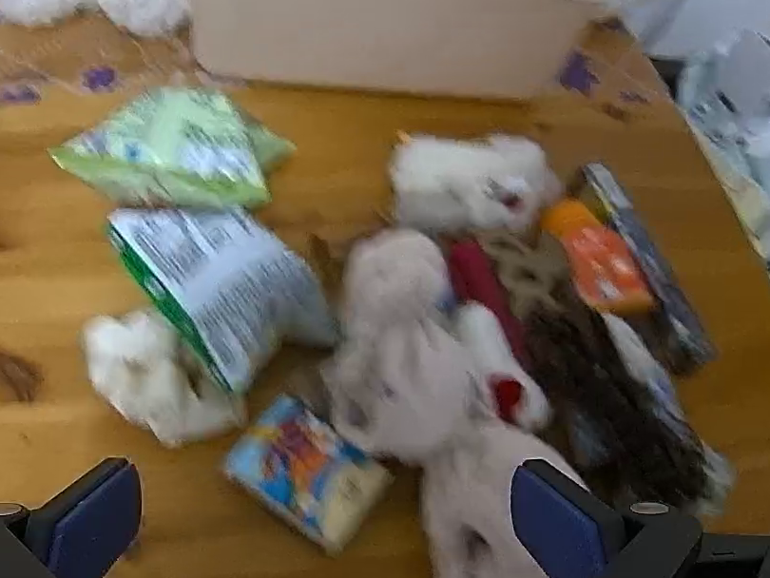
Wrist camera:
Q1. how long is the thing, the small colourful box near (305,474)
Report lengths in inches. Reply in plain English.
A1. The longest side of the small colourful box near (305,474) is approximately 2.9 inches.

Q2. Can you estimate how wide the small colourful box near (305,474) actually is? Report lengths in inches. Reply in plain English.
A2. In reality, the small colourful box near (305,474) is 2.1 inches wide.

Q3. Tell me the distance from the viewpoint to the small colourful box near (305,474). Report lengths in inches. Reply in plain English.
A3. Along the camera's viewing axis, the small colourful box near (305,474) is 13.7 inches out.

